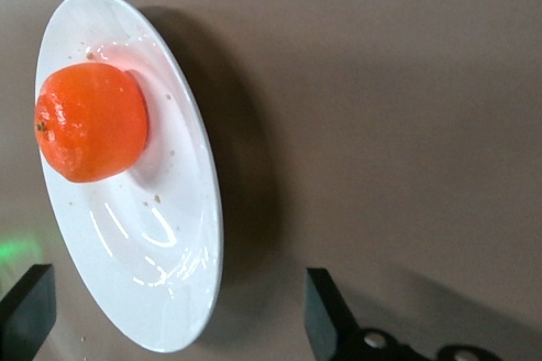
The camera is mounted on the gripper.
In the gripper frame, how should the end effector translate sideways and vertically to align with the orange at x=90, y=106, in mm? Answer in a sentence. You'd move 58 mm left and 59 mm up.
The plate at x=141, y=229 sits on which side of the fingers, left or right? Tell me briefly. Hmm, left.
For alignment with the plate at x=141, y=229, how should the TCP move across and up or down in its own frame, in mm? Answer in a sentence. Go 39 mm left and 34 mm down.
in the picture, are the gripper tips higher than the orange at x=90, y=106 No.
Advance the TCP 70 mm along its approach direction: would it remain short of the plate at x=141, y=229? Yes.
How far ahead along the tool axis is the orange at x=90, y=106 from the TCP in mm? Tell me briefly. Estimated 91 mm.
